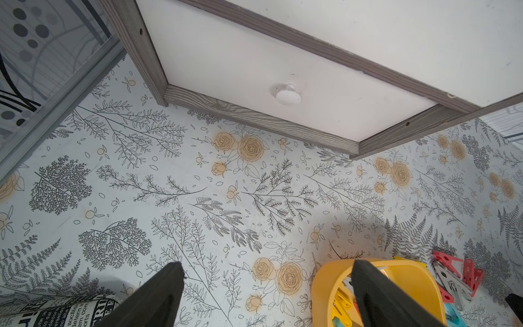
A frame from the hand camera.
Query: I need to center on the box near column 322, row 285. Shift left or right?
Options: right | left
Result: right
Query: Tell me the distance from the viewpoint to the box near column 322, row 285.
Options: 22.7 centimetres | 10.9 centimetres | 47.3 centimetres | 5.3 centimetres
Result: 22.7 centimetres
